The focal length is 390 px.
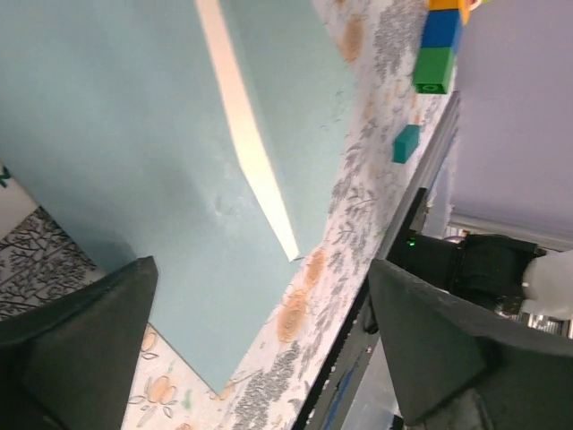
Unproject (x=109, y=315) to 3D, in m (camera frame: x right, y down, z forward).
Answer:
(-0.049, 0.028, 0.104)

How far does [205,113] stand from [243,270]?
9.2 cm

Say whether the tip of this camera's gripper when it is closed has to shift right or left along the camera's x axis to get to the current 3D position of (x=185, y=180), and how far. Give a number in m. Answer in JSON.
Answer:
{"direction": "left", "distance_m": 0.034}

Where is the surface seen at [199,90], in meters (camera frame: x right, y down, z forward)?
(-0.037, -0.052, 0.160)

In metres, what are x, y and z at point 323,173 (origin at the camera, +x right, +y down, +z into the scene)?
(0.026, -0.030, 0.280)

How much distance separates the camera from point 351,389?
46.8 centimetres

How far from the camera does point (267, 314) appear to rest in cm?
25.3

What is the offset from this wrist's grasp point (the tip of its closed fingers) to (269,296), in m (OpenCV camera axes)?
(-0.001, 0.033, 0.102)

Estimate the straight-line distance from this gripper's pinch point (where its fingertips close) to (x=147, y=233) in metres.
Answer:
0.048

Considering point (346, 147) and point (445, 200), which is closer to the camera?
point (346, 147)

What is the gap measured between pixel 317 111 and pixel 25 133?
18.0cm

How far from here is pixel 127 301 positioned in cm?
11.6

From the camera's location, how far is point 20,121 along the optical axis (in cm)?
10.4

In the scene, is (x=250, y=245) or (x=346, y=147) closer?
(x=250, y=245)

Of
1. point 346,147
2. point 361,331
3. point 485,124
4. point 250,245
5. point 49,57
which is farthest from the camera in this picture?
point 485,124

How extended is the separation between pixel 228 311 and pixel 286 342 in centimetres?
9.0

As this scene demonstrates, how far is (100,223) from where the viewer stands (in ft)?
0.437

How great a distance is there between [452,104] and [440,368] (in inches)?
24.78

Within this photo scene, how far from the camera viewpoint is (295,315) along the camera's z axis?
0.960 ft

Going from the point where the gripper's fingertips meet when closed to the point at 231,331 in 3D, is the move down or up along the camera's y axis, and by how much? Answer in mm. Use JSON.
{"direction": "down", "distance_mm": 48}

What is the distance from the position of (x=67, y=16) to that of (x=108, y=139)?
0.038 m

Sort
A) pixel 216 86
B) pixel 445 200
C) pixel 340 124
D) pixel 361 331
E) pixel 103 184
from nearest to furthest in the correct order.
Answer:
pixel 103 184
pixel 216 86
pixel 340 124
pixel 361 331
pixel 445 200

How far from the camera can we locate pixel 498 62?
1.964 ft

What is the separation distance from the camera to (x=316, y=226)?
0.287 m

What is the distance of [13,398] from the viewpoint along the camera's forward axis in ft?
0.210

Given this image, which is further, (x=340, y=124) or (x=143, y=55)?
(x=340, y=124)

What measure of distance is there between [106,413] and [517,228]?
881mm
